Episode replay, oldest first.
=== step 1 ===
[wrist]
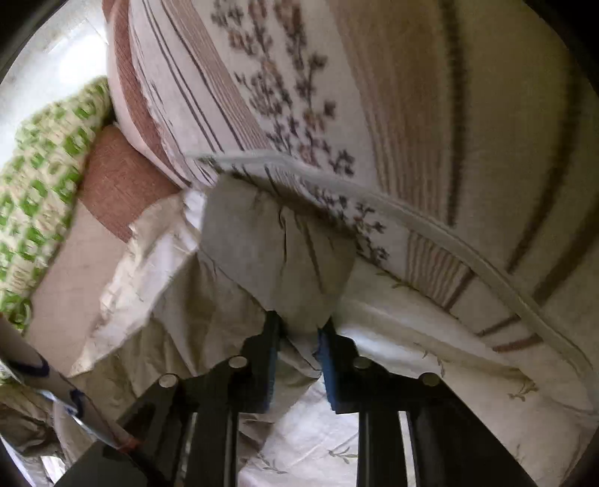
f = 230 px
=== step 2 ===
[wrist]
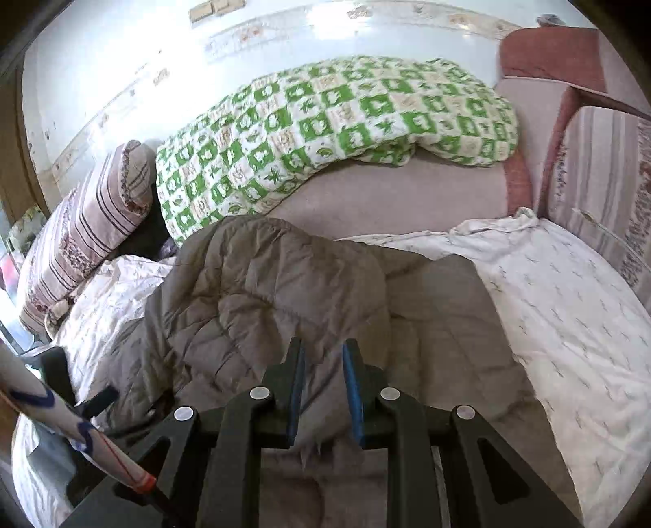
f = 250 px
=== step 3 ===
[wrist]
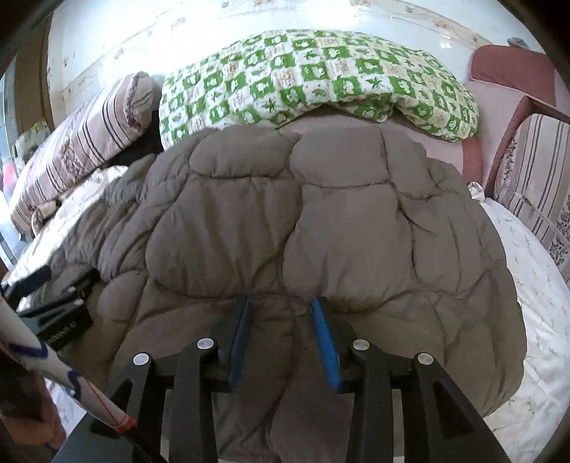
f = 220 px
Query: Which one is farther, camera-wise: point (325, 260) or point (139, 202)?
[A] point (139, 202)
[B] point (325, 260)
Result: A
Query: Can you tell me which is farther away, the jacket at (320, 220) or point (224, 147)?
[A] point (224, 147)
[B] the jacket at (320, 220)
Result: A
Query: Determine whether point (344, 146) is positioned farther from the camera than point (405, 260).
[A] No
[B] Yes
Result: B
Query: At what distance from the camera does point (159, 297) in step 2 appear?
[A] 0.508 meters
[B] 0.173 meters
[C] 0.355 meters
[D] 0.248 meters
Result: D
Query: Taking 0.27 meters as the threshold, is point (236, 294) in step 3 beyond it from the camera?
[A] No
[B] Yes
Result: A
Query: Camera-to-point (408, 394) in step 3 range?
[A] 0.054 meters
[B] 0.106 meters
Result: A
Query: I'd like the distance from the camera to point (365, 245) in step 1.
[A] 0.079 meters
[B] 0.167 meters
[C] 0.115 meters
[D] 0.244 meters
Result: C
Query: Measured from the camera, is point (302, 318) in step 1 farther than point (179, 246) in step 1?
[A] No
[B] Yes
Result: A
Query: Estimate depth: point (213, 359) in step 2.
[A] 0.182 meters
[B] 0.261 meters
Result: A
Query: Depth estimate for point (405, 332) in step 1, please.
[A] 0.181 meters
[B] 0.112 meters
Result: B
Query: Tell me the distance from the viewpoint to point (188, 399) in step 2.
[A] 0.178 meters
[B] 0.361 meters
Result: A
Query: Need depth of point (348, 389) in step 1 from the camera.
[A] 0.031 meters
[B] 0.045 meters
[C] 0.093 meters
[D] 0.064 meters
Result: D
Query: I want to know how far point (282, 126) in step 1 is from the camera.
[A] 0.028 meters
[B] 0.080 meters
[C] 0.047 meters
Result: B
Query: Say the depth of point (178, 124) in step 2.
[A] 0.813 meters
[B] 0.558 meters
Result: B
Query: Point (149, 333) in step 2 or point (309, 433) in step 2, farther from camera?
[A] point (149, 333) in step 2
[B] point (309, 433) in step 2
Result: A
